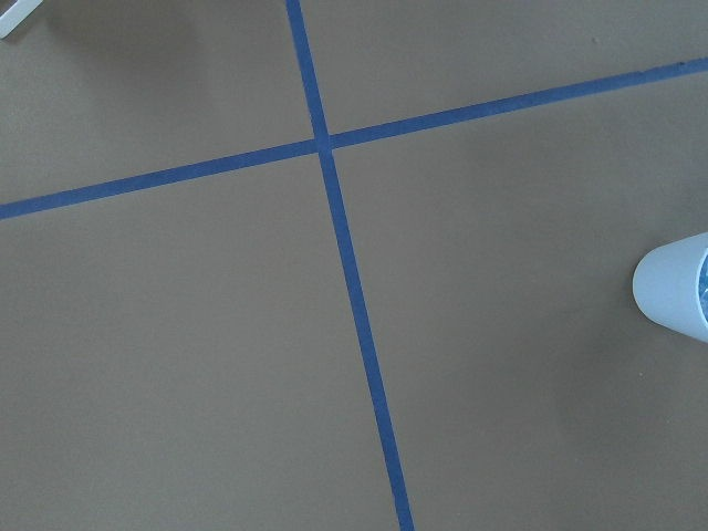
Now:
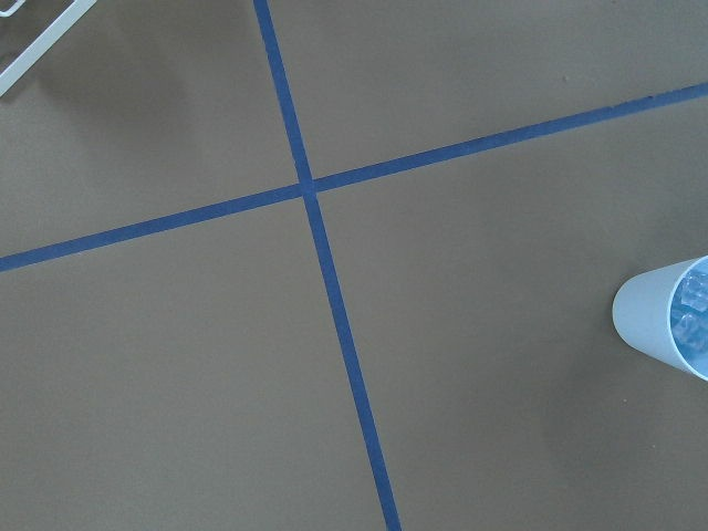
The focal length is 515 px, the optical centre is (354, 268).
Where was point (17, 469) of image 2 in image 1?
[15, 423]
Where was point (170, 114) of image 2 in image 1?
[183, 61]
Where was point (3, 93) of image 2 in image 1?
[9, 32]
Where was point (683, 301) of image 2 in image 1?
[707, 273]
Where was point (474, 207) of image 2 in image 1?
[495, 170]
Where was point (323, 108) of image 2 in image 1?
[342, 61]
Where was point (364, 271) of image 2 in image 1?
[379, 232]
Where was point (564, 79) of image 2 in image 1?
[594, 40]
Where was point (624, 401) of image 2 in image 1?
[640, 375]
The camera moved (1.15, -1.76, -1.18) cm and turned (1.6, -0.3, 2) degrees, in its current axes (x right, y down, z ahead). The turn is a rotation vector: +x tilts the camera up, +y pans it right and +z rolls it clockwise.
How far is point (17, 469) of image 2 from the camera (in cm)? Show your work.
In image 1: (15, 423)
Lens distortion: small
Corrected for the turn = (15, 423) rotated by (-1.6, 0.3, -2) degrees = (22, 450)
Parallax in y = 450 - 469 = -19 px
Pixels from centre = 450 - 268 = 182 px
Depth = (focal length * move down - pixels from centre * move ahead) / parallax = (515 * (-1.76) - 182 * (-1.18)) / (-19) = (-906.4 - (-214.76)) / (-19) = -691.64 / (-19) = 36.4 cm
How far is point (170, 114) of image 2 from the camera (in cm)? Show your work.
In image 1: (183, 61)
Lens distortion: small
Corrected for the turn = (183, 61) rotated by (-1.6, 0.3, -2) degrees = (181, 84)
Parallax in y = 84 - 114 = -30 px
Pixels from centre = 84 - 268 = -184 px
Depth = (focal length * move down - pixels from centre * move ahead) / parallax = (515 * (-1.76) - (-184) * (-1.18)) / (-30) = (-906.4 - 217.12) / (-30) = -1123.52 / (-30) = 37.5 cm
